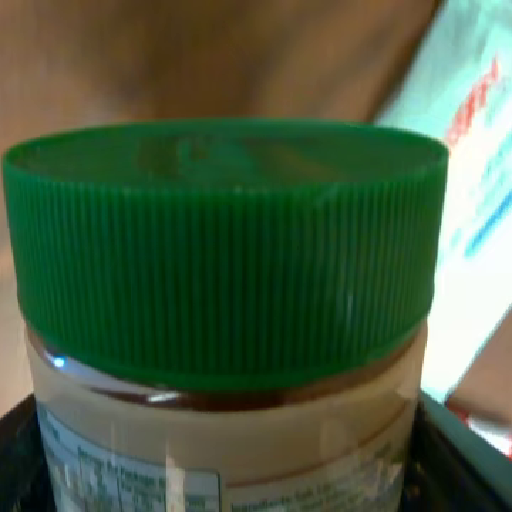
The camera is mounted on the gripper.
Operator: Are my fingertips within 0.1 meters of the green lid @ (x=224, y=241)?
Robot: yes
